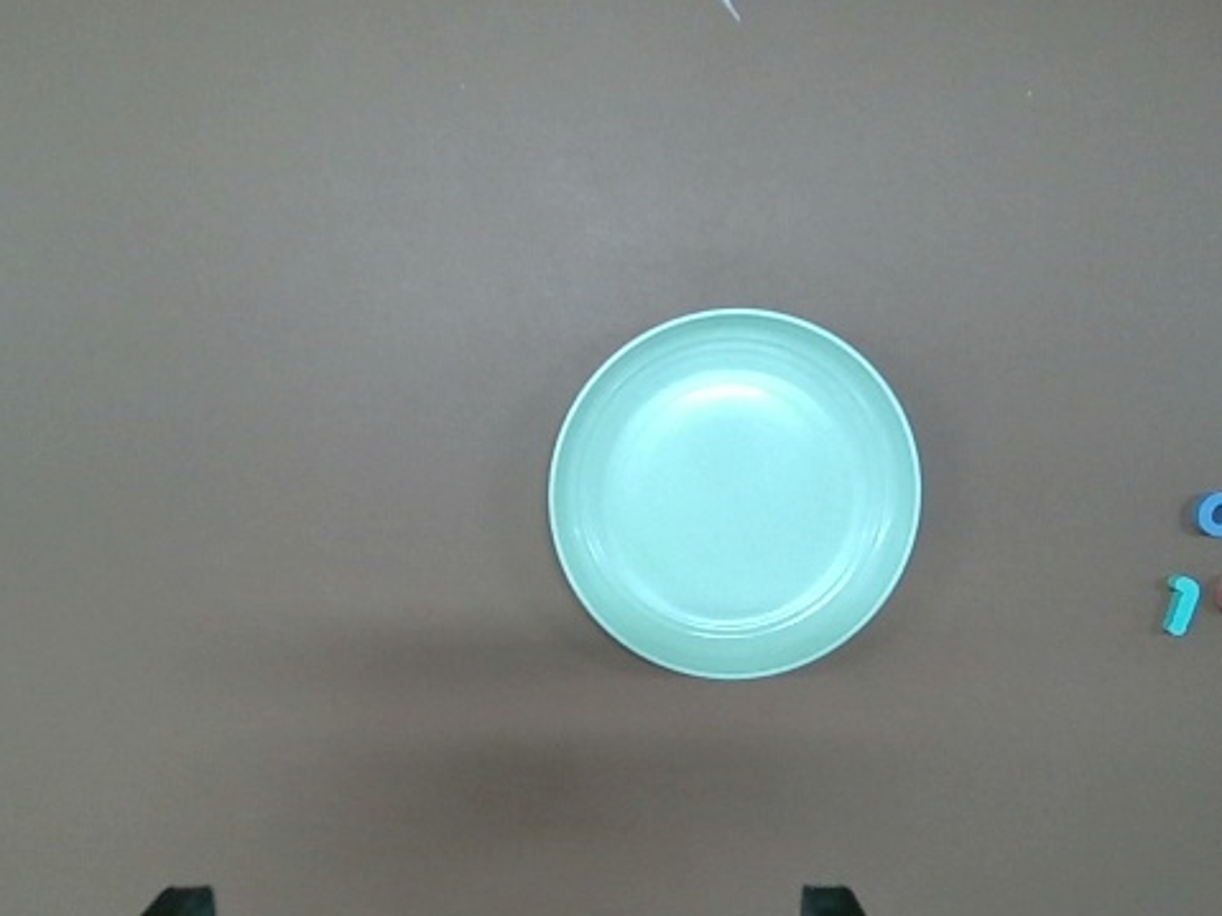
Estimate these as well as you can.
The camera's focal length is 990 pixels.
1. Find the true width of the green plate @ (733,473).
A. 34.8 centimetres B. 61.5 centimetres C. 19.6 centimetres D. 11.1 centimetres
C
